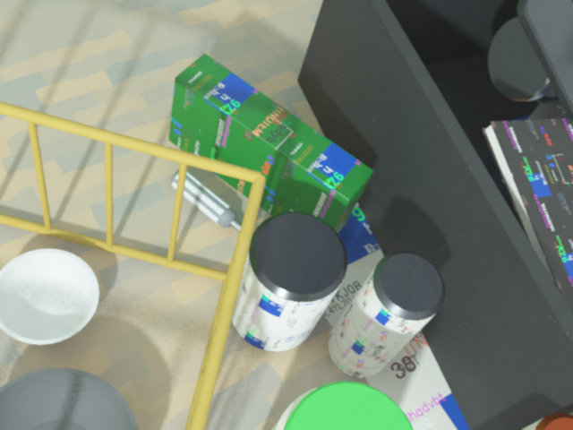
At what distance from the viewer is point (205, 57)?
620 millimetres

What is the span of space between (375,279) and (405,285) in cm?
2.1

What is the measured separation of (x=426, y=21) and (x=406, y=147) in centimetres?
20.4

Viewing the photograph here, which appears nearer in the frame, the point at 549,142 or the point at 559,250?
the point at 559,250

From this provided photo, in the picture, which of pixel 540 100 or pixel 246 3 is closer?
pixel 540 100

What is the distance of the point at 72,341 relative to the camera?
564 mm

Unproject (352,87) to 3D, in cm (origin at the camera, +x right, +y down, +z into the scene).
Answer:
(5.9, -11.5, 64.4)

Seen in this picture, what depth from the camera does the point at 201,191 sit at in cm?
63.6

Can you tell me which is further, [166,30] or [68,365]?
[166,30]

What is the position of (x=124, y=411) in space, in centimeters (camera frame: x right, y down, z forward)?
(-11.6, 14.0, 51.0)

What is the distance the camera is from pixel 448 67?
80.2 centimetres

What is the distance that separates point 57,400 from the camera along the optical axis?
20.69 inches

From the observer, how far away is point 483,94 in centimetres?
79.1

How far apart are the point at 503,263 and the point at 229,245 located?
24.3 centimetres

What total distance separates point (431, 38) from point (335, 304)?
313 mm

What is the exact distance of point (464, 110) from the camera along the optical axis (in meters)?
0.773

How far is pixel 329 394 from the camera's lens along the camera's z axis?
0.430 meters

